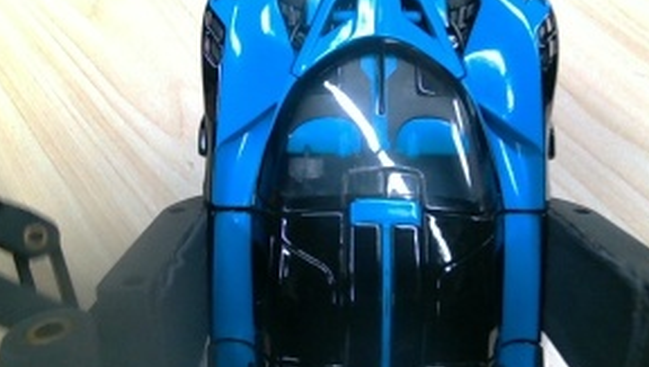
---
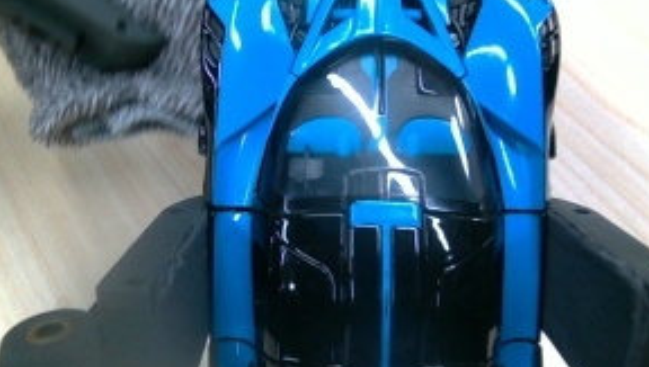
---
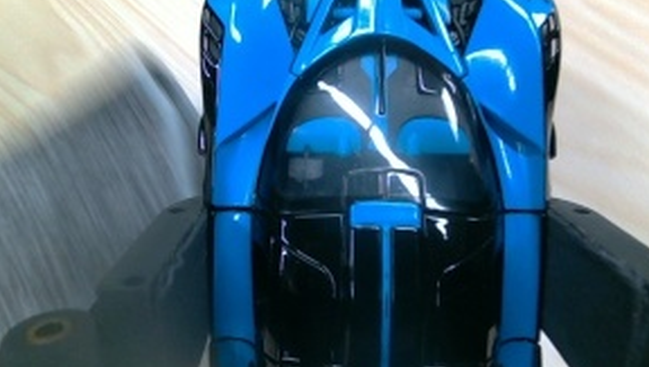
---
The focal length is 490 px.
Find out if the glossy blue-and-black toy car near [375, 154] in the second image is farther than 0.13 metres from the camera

Nope

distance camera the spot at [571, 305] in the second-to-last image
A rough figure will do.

0.08 metres

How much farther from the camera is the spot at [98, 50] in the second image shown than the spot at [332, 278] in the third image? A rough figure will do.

0.06 metres

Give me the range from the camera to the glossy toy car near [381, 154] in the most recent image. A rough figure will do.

0.08 metres

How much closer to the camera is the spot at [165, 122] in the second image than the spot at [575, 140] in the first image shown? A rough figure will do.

0.05 metres

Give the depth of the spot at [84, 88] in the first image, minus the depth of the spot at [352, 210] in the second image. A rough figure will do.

0.14 metres

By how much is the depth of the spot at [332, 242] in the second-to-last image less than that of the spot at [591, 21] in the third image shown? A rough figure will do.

0.13 metres

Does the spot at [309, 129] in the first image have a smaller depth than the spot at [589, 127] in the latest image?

Yep

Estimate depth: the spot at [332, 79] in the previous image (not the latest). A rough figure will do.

0.08 metres

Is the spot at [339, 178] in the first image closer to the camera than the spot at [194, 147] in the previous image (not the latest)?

Yep

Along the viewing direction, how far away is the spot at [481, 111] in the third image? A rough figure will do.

0.08 metres

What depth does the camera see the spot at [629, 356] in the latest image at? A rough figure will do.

0.06 metres

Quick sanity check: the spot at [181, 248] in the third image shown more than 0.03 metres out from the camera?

Yep

